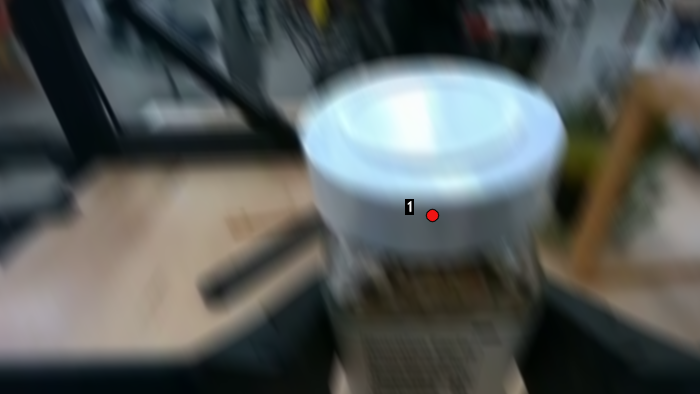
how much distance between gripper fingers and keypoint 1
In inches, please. about 2.1 inches
